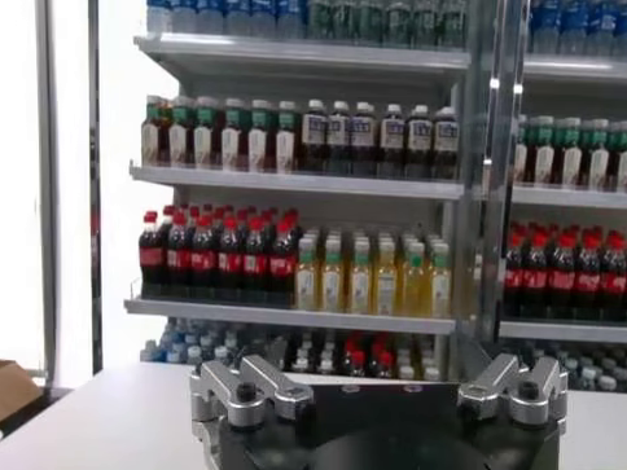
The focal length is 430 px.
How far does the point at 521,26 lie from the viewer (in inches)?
36.06

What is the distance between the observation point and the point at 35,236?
1.919 metres

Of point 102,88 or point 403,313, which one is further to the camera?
point 102,88

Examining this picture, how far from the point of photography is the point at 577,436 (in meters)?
0.469

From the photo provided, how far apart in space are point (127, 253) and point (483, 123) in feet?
4.869

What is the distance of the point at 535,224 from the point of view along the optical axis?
51.43 inches

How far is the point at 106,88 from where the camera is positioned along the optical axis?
5.850 ft

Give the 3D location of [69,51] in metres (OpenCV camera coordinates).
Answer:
(-0.968, -0.732, 1.786)

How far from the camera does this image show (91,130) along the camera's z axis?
3.446 ft

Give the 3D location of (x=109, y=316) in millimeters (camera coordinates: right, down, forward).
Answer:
(-862, 347, 1877)

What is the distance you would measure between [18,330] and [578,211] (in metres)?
2.327

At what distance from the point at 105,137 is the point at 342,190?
1185mm

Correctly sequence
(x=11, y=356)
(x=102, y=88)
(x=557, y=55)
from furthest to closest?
1. (x=11, y=356)
2. (x=102, y=88)
3. (x=557, y=55)

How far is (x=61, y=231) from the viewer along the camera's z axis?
6.238ft

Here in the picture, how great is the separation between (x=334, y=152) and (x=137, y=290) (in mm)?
667

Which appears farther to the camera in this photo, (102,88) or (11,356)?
(11,356)

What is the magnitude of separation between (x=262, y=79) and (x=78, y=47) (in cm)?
87.1

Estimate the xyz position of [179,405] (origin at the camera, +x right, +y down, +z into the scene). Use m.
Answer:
(-0.160, 0.206, 0.523)

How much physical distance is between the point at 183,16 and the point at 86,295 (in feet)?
4.289

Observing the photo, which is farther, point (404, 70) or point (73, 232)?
point (73, 232)

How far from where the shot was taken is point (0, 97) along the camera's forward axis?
73.41 inches

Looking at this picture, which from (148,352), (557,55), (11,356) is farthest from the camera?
(11,356)

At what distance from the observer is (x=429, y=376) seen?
1115mm
